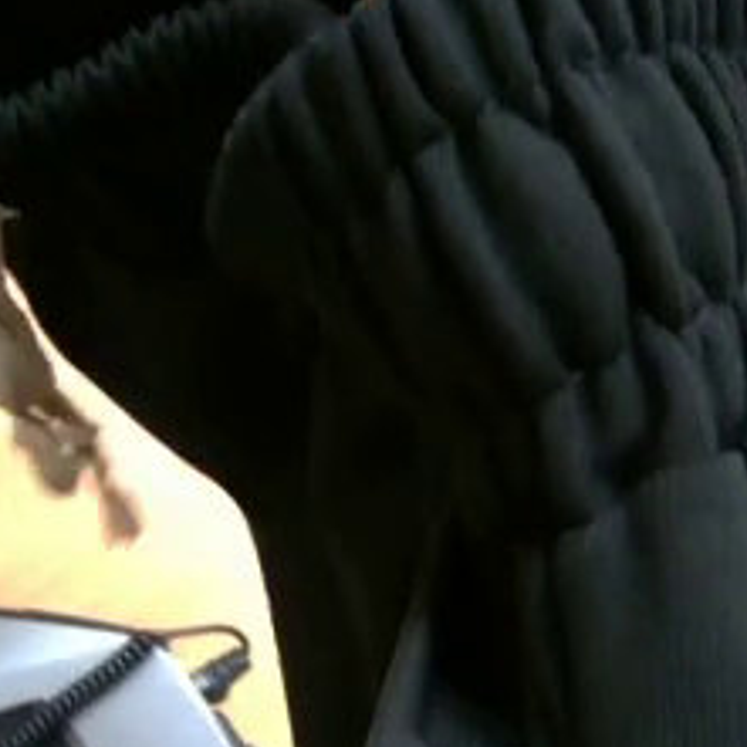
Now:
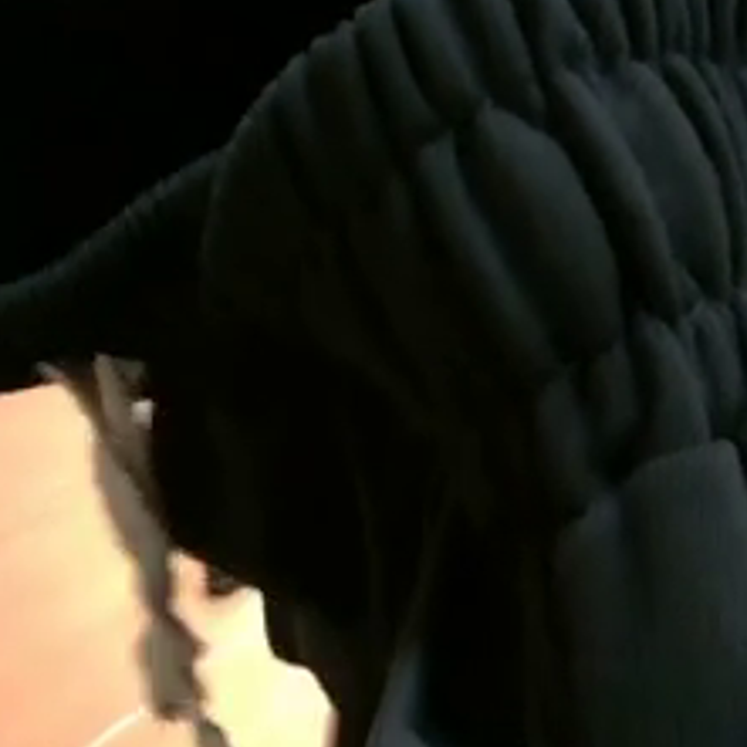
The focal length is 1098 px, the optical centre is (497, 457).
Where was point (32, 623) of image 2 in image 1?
out of view
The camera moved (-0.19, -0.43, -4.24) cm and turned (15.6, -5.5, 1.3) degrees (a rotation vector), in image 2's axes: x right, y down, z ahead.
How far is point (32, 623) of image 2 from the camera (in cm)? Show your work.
Match in image 1: out of view, so can't triangulate
Depth ~ 138.9 cm
